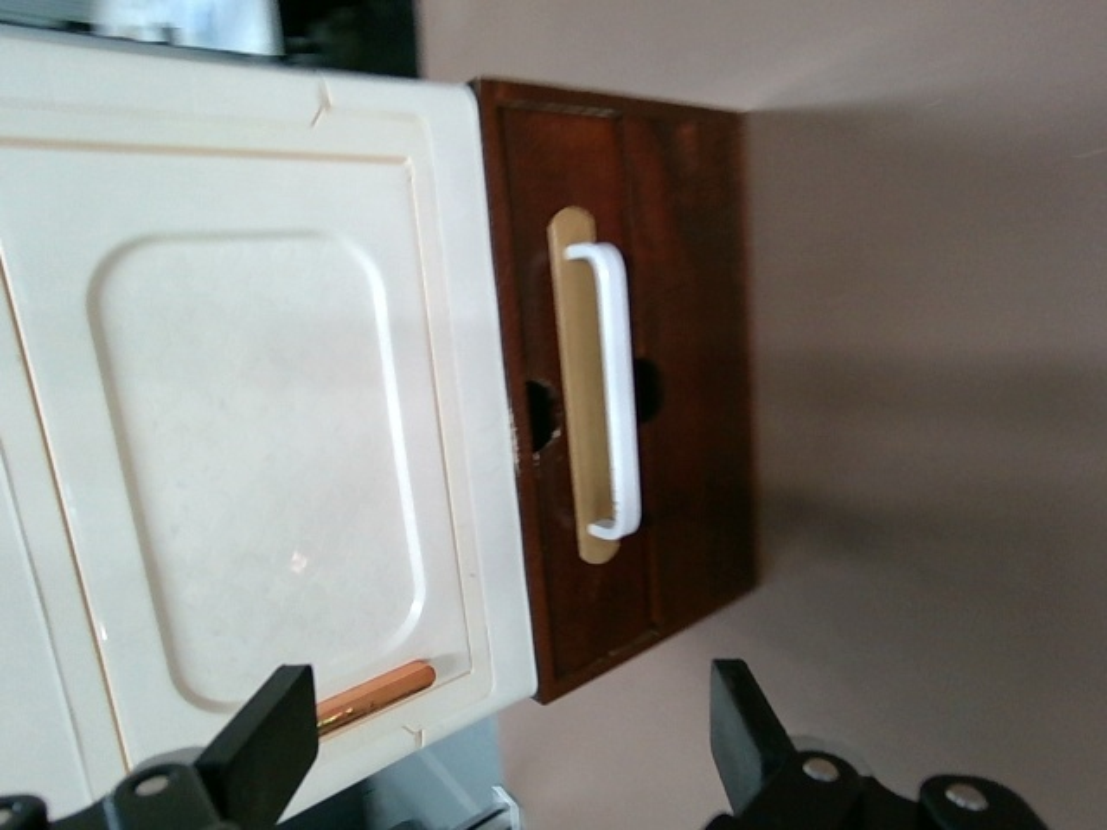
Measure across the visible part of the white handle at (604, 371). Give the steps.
True size ≈ 16.7 cm
Endpoints: (594, 243), (618, 538)
Apparent size = √((618 - 594)² + (538 - 243)²) = 296 px
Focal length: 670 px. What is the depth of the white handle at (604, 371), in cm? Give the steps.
Depth = focal length × true size / apparent size = 670 × 16.7 / 296 = 37.8 cm
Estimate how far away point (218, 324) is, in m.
0.279
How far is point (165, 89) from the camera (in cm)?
25.6
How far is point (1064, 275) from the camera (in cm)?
31.9
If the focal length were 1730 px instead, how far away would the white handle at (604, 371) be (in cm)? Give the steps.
Depth = focal length × true size / apparent size = 1730 × 16.7 / 296 = 97.6 cm
